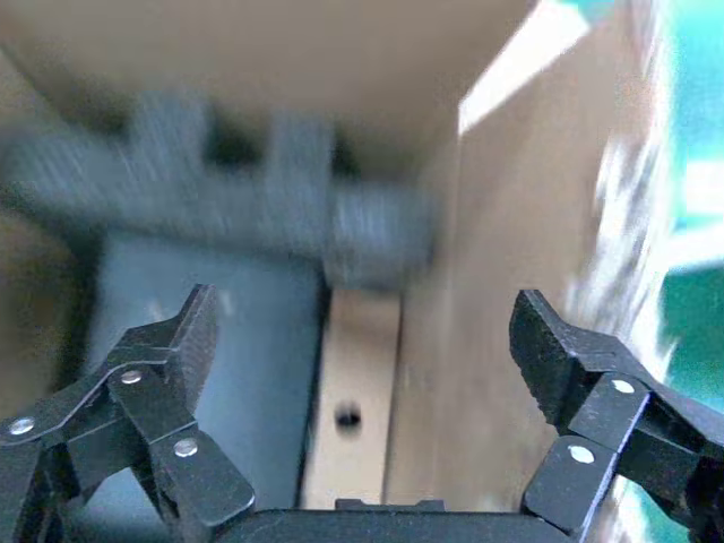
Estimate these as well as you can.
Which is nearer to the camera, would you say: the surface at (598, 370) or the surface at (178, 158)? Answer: The surface at (598, 370).
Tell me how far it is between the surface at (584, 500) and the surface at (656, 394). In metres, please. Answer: ~0.042 metres.
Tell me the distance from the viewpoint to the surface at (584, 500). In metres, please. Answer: ~0.076 metres.
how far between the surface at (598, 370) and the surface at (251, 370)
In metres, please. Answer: ~0.287 metres.
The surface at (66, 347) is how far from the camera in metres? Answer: ~0.346 metres.
